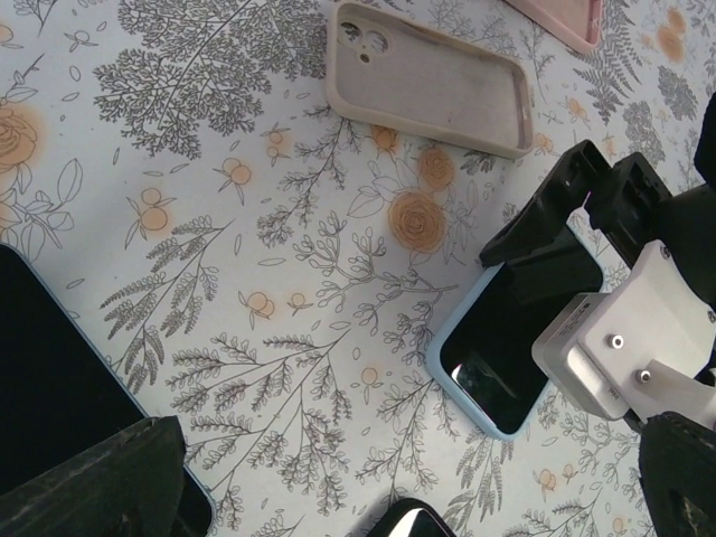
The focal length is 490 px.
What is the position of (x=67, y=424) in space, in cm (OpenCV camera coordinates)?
(-11.2, 6.0, 19.6)

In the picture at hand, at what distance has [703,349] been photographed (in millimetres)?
201

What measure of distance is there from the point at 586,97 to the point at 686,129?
140mm

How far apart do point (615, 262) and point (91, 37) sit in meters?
0.36

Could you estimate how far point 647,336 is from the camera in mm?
190

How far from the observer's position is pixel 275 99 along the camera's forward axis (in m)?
0.27

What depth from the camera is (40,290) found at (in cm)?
20.1

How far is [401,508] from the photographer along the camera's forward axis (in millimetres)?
242

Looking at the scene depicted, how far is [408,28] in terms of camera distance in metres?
0.32

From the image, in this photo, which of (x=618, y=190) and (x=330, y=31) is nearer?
(x=618, y=190)

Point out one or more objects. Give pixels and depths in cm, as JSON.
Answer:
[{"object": "dark phone", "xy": [2, 370], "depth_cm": 19.2}]

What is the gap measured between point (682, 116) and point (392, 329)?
0.39 metres

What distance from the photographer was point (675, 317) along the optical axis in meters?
0.20

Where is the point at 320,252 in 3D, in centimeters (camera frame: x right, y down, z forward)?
(-1.9, -0.9, 26.2)

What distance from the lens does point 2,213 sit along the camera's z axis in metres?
0.21

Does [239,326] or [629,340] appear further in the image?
[239,326]

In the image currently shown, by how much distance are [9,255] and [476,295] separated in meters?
0.23

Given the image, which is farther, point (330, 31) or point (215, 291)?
point (330, 31)
